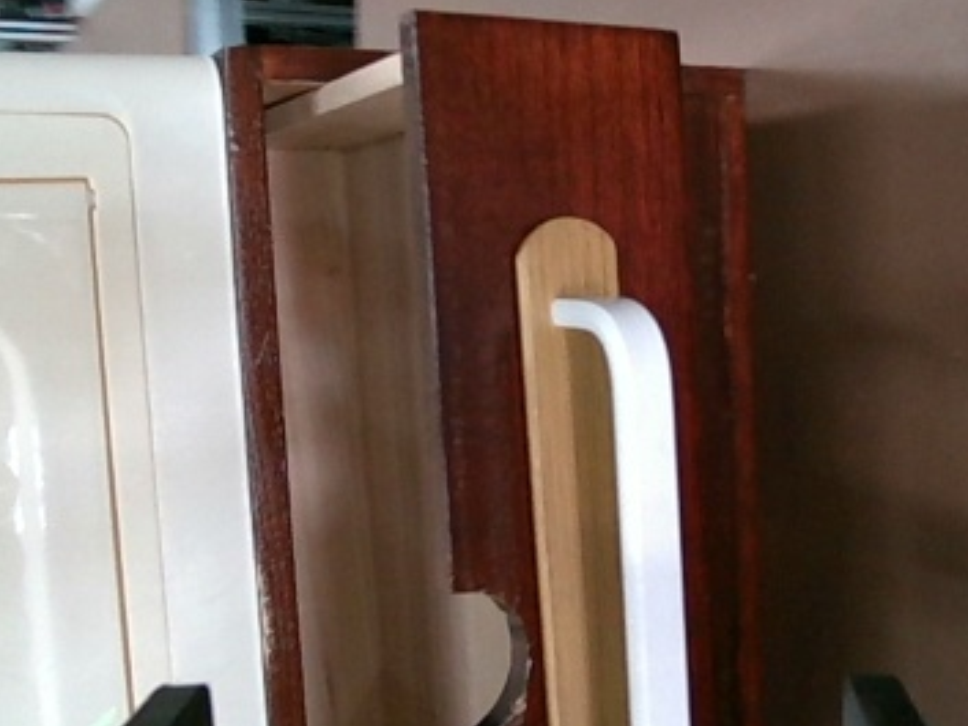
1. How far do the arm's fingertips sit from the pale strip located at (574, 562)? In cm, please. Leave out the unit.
10.1
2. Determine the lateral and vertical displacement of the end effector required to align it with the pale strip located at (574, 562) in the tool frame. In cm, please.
0.6 to the right, then 2.9 down
